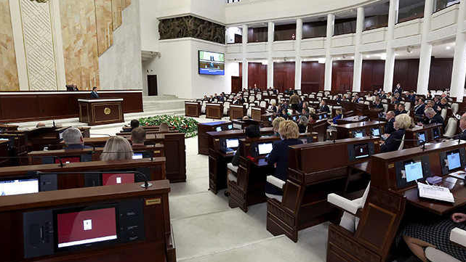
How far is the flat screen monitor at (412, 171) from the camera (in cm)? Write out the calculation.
Edge pixels: (411, 161), (411, 181)
True size ≈ 18.6 cm
Size in the image = 181 - 161 = 20 px
Focal length ≈ 280 px
Depth = focal length * true size / size in the image = 280 * 18.6 / 20 = 260.4 cm
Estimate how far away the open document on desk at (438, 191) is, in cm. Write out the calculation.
Edge pixels: (417, 189), (453, 196)
True size ≈ 30.0 cm
Size in the image = sqrt((453 - 417)^2 + (196 - 189)^2) = 37 px
Depth = focal length * true size / size in the image = 280 * 30.0 / 37 = 227.0 cm
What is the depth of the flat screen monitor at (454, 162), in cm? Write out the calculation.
Edge pixels: (451, 151), (451, 170)
True size ≈ 21.3 cm
Size in the image = 170 - 151 = 19 px
Depth = focal length * true size / size in the image = 280 * 21.3 / 19 = 313.9 cm
